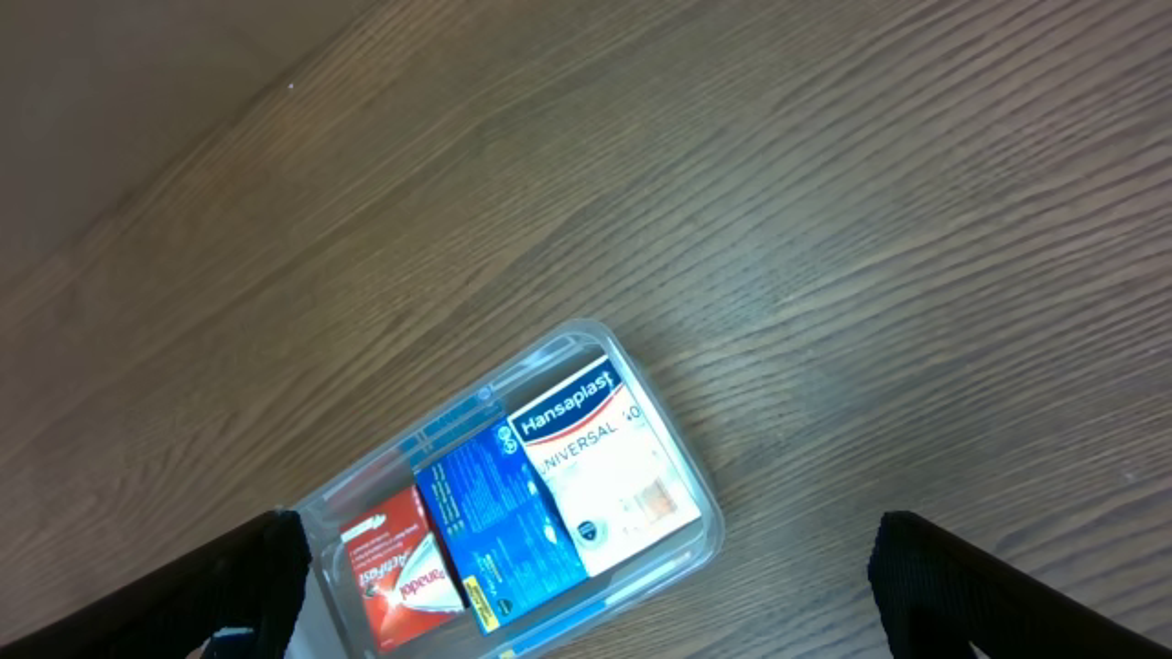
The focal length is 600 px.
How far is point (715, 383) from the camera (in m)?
0.372
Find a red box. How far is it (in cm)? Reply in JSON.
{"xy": [412, 603], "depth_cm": 38.6}
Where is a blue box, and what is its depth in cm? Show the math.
Location: (489, 504)
Edge pixels: (459, 447), (537, 606)
Apparent size = sqrt((537 - 459)**2 + (606 - 447)**2) = 177 px
Physical size ~ 11.0 cm
Distance from the camera = focal length * physical size / apparent size = 600 * 11.0 / 177 = 37.3 cm
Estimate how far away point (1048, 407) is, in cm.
31.4
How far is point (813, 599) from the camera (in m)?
0.342
